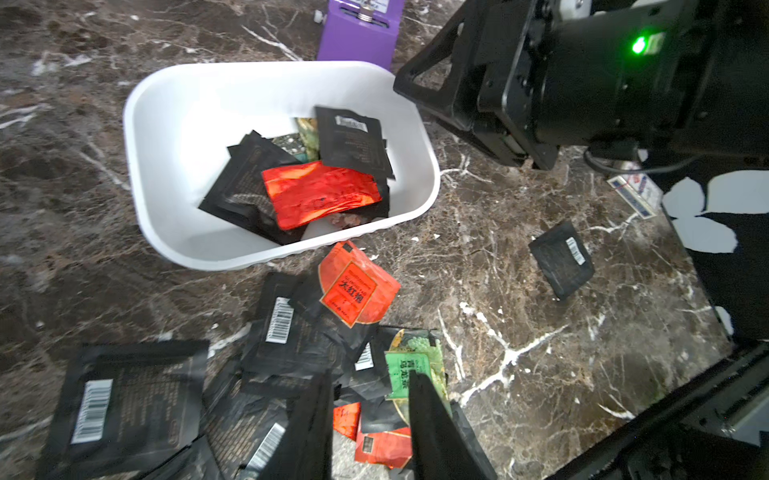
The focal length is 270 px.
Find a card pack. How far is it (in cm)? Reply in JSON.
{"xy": [635, 193], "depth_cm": 44.0}
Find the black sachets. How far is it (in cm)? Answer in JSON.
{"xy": [278, 319], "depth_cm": 22.8}
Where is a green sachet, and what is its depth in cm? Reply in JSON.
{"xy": [406, 367], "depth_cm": 25.4}
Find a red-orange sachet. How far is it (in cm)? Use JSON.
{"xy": [351, 291], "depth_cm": 26.1}
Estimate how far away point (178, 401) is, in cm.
20.3
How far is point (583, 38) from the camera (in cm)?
11.4
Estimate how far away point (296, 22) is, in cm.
34.7
